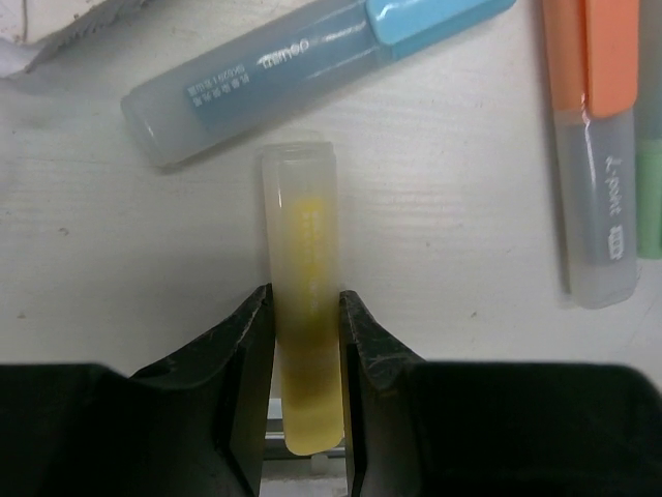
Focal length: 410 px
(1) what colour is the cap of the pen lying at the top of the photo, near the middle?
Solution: it's light blue.
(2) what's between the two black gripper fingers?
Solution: a yellow highlighter is between the gripper fingers.
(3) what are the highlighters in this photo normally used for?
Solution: they're for marking important bits of text in bright colour.
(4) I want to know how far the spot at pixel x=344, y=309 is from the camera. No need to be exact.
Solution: 12 cm
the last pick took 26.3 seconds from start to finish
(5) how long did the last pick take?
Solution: 26.3 seconds
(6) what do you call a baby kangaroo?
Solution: a baby kangaroo is called a joey.
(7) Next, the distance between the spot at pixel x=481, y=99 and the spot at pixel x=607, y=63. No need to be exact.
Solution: 3 cm
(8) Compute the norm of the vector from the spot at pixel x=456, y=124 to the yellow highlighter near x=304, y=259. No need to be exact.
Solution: 7 cm
